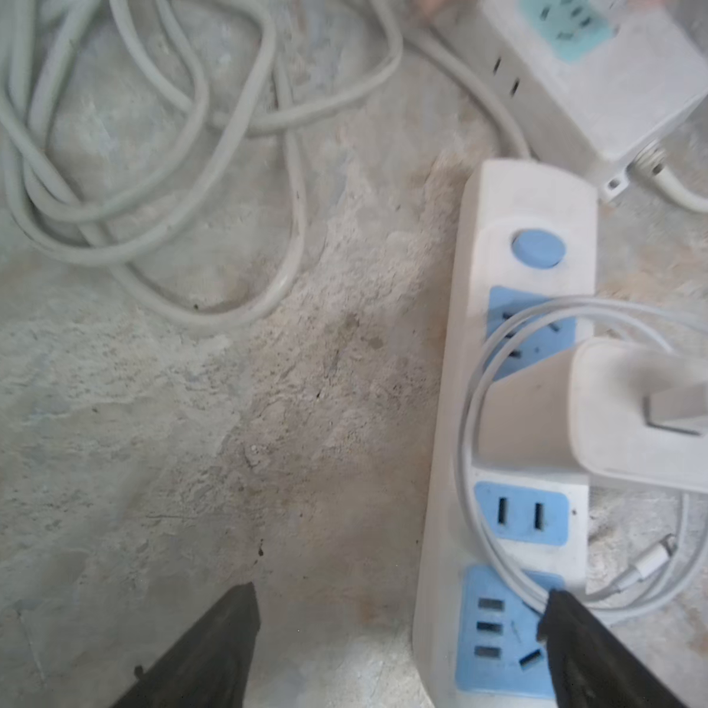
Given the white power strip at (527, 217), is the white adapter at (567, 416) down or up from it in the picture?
Down.
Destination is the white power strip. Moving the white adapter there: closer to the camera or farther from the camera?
Farther.
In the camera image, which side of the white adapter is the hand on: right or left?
Left.
